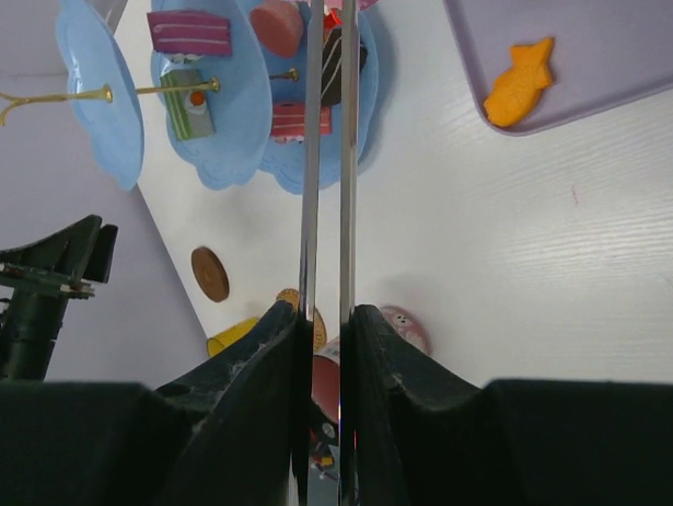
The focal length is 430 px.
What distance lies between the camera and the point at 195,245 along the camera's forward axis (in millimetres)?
809

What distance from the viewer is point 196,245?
0.805 meters

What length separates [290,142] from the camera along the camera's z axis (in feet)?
1.673

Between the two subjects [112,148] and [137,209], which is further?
[137,209]

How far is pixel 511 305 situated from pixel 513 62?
0.205 meters

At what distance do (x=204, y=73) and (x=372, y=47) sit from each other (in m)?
0.163

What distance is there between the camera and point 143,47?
680 millimetres

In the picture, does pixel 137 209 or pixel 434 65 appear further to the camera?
pixel 137 209

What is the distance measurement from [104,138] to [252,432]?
391 mm

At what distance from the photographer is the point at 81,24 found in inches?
12.95

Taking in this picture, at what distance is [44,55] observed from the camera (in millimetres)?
786

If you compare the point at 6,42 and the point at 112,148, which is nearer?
the point at 112,148

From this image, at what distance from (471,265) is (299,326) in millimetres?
317

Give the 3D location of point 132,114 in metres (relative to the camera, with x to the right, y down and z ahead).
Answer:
(-0.147, -0.100, 0.306)

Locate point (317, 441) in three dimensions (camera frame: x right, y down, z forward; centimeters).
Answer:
(-3.2, 32.2, 72.9)

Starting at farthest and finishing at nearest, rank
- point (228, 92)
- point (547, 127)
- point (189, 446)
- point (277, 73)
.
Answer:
point (277, 73) > point (228, 92) > point (547, 127) > point (189, 446)

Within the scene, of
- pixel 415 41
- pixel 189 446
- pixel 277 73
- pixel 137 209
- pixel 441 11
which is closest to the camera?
pixel 189 446

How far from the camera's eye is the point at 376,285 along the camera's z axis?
50.5cm

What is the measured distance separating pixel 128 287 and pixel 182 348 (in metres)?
0.173

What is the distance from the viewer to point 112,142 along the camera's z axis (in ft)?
1.208

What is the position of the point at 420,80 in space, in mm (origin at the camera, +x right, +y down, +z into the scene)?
(73, -150, 373)

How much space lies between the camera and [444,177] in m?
0.392

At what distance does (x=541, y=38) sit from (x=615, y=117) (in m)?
0.074
